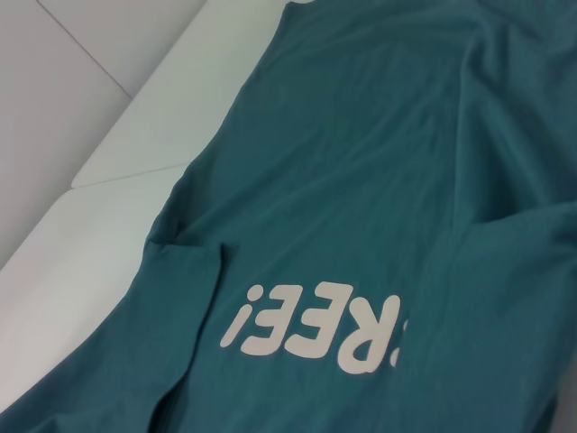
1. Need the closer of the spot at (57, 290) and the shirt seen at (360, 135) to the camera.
shirt seen at (360, 135)
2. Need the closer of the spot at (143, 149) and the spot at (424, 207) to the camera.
spot at (424, 207)
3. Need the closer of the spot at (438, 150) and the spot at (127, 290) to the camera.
spot at (438, 150)
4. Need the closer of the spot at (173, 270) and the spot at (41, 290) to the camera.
spot at (173, 270)
